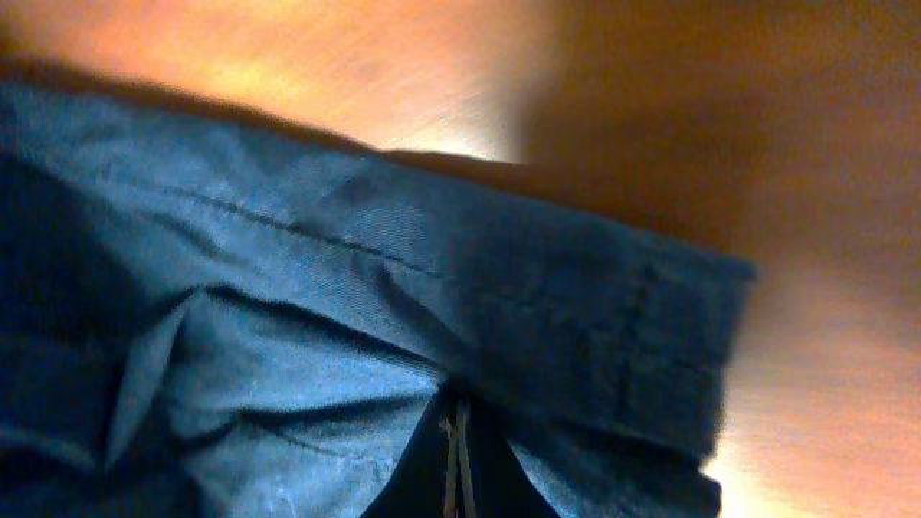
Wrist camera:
[request] Find: distance between gripper tips and the navy garment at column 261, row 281.
[reply] 5.5 cm
